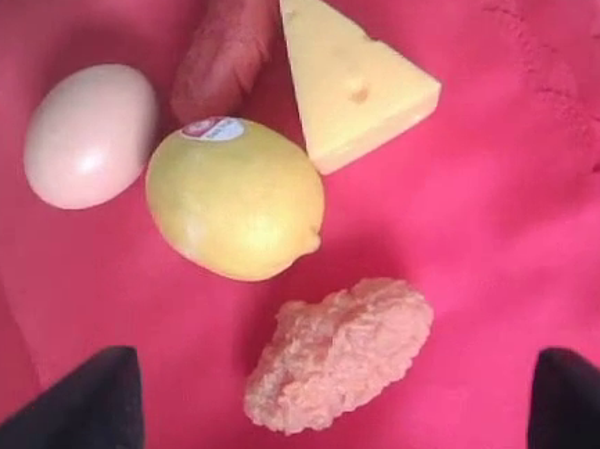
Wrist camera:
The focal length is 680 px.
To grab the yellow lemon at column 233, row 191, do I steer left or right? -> left
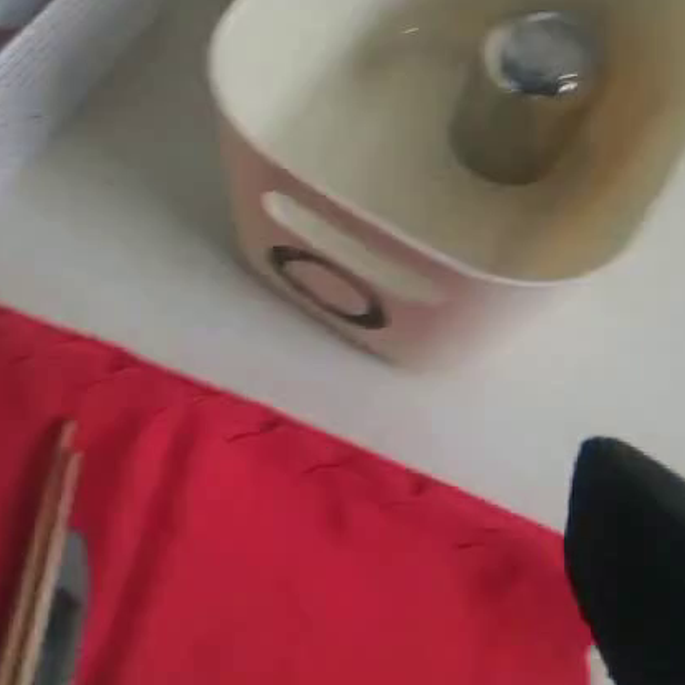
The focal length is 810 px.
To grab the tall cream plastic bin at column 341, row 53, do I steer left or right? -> right
